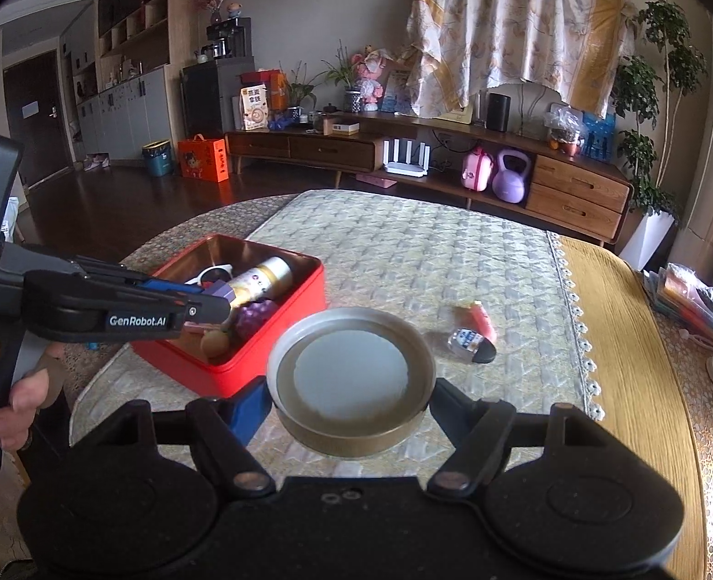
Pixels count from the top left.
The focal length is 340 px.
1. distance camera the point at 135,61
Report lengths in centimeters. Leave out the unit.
235.5
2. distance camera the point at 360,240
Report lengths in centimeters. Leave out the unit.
53.7
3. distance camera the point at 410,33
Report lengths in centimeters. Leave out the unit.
140.4
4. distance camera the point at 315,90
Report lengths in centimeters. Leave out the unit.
199.2
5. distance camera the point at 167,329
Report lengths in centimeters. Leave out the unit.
14.5
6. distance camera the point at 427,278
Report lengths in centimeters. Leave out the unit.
45.8
